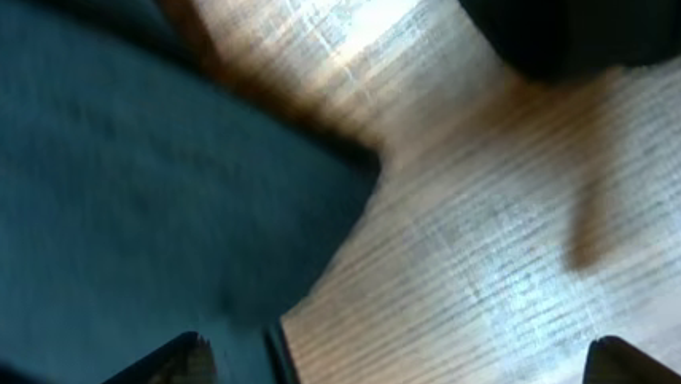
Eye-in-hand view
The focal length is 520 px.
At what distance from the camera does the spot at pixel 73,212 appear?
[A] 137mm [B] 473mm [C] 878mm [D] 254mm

[A]

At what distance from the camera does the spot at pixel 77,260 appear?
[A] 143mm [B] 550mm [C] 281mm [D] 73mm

[A]

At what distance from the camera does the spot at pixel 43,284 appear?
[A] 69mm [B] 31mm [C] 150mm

[C]

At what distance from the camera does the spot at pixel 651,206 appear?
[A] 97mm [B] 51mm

[A]

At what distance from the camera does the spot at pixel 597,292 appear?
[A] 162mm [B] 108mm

[B]

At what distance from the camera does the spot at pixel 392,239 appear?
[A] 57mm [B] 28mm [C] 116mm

[C]

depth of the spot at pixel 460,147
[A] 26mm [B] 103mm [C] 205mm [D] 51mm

[B]

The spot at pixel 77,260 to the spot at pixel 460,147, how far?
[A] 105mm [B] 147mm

[A]

